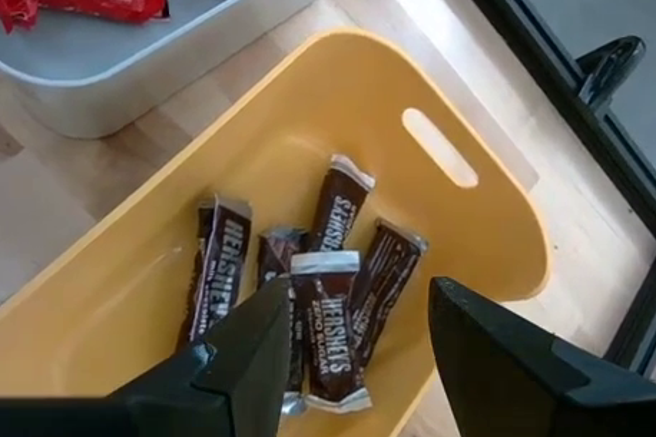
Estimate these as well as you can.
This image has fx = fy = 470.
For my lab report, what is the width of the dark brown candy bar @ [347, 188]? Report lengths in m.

Roughly 0.020 m.

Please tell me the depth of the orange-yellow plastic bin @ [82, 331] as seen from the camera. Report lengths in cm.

About 19.7 cm.

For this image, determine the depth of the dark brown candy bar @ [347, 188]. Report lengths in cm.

The dark brown candy bar @ [347, 188] sits about 24.2 cm away.

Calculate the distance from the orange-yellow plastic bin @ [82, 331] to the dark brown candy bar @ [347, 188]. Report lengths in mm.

About 139 mm, straight-line.

